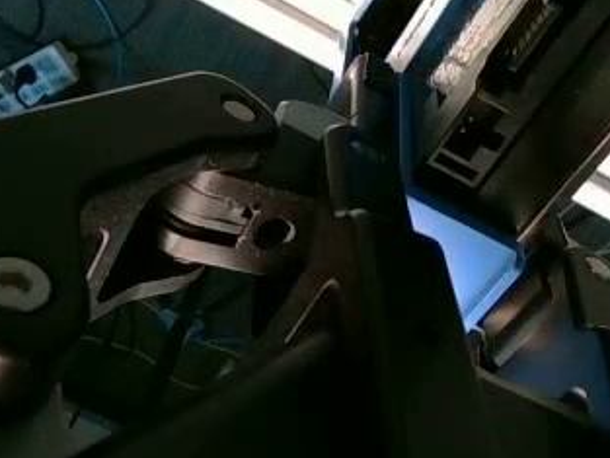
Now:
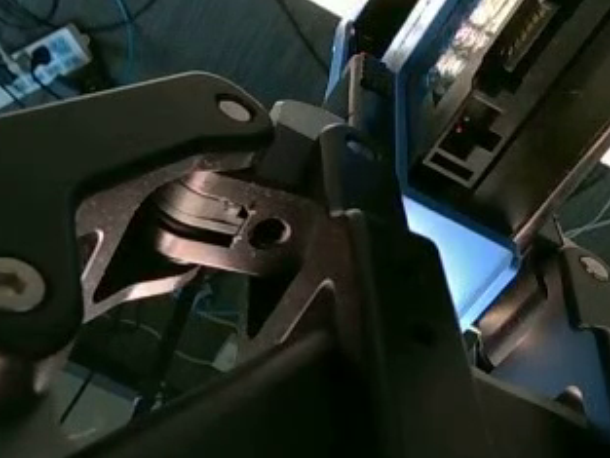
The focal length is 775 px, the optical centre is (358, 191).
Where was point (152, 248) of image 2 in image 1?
on the gripper
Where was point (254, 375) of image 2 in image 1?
on the gripper
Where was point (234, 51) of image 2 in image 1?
[229, 71]
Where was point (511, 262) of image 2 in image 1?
moved
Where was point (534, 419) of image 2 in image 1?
on the gripper
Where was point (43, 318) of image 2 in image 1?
on the gripper
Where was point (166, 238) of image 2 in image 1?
moved
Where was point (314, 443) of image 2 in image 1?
on the gripper
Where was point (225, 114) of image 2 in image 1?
on the gripper
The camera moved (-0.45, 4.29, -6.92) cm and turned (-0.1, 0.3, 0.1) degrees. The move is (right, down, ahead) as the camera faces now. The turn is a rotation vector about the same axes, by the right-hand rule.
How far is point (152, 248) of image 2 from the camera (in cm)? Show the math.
In image 1: it moves with the camera, so can't triangulate
Depth ≈ 10.9 cm
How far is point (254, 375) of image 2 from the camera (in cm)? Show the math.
In image 1: it moves with the camera, so can't triangulate
Depth ≈ 7.7 cm
